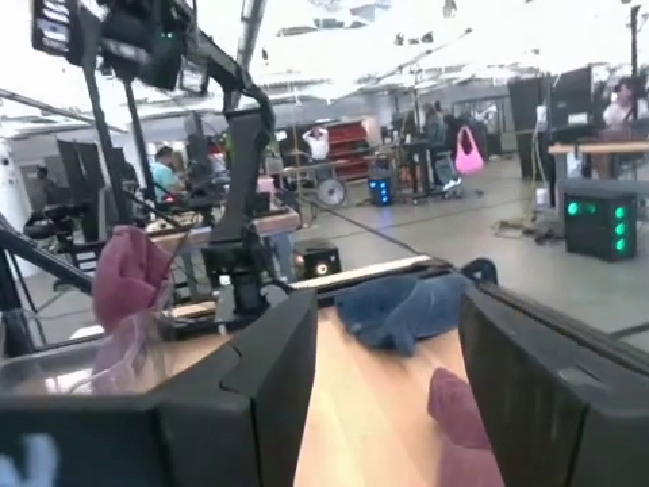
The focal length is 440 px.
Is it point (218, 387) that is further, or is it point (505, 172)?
point (505, 172)

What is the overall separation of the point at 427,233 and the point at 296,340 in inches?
190.52

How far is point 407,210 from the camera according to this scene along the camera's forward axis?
570.6 cm

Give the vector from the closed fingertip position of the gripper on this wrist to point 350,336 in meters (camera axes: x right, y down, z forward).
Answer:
(0.023, 0.118, 0.539)

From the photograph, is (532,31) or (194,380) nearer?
(194,380)

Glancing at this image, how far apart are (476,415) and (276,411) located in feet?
1.009

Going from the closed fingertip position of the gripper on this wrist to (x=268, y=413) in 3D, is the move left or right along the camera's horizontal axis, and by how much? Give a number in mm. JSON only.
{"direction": "left", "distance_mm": 24}

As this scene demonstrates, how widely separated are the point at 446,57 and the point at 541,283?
3454mm

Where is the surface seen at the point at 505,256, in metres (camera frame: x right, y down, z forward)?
(1.597, 0.113, 3.785)

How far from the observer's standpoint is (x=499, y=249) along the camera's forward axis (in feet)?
13.028

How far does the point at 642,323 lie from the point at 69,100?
5.388 metres

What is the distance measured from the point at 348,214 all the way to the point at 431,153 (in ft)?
4.391

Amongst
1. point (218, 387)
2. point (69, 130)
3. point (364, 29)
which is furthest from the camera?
point (364, 29)

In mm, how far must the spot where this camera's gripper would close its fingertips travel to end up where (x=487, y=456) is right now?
251

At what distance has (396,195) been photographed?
18.878 feet

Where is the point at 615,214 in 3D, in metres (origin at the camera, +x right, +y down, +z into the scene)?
(2.208, -0.220, 3.181)

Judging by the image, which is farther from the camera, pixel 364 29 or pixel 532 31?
pixel 364 29

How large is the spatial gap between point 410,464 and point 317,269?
2707 millimetres

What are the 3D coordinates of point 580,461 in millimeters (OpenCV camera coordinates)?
(36, 31, 60)

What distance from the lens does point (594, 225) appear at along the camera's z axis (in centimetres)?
335.7

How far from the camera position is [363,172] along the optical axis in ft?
18.581

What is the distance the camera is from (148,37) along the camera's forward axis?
0.507 meters

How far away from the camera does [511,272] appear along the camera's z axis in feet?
11.035

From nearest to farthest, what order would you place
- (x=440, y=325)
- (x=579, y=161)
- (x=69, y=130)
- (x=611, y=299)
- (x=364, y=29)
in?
(x=440, y=325) → (x=611, y=299) → (x=579, y=161) → (x=69, y=130) → (x=364, y=29)

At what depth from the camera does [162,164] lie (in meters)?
3.911

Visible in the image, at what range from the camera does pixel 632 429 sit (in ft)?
0.166

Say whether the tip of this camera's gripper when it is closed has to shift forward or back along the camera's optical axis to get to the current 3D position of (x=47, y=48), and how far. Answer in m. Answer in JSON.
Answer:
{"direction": "forward", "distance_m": 0.375}
